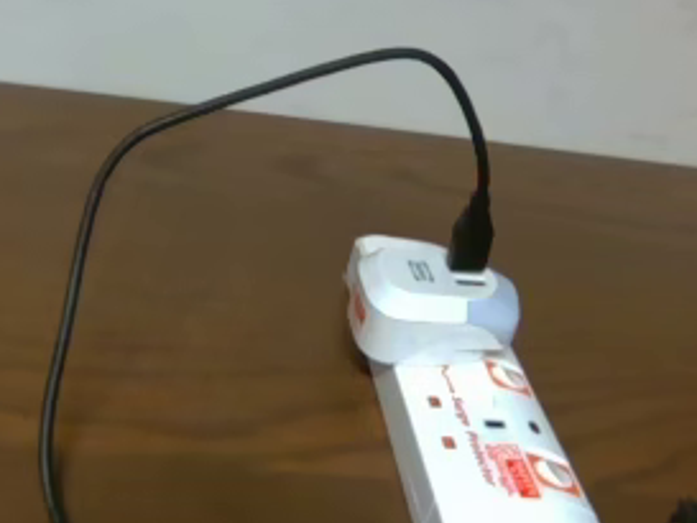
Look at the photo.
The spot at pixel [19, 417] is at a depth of 0.314 m.
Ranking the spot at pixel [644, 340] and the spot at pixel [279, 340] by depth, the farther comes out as the spot at pixel [644, 340].
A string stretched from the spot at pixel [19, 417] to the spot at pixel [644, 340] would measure 0.323 m.
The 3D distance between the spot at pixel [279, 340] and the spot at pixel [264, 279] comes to 0.049 m.
